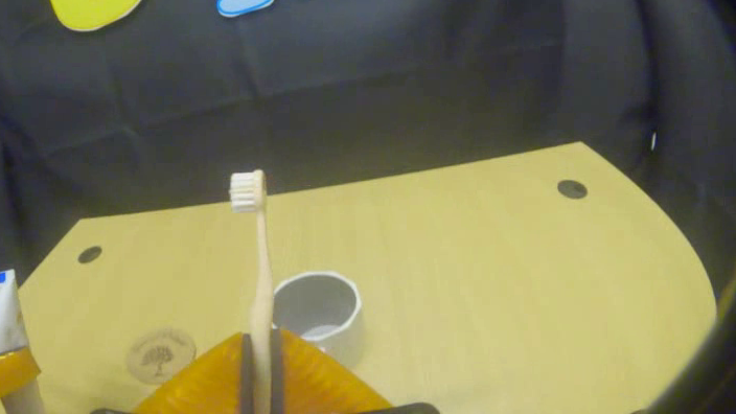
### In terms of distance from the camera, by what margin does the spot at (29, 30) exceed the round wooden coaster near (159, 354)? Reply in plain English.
The spot at (29, 30) is farther by 5.7 cm.

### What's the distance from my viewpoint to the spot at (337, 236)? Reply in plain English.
About 47.3 cm from the camera.

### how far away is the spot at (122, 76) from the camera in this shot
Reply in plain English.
Roughly 47.3 cm from the viewpoint.

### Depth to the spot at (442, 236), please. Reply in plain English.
Maybe 45.0 cm.

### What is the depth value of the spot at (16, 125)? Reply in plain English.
Looks like 46.7 cm.

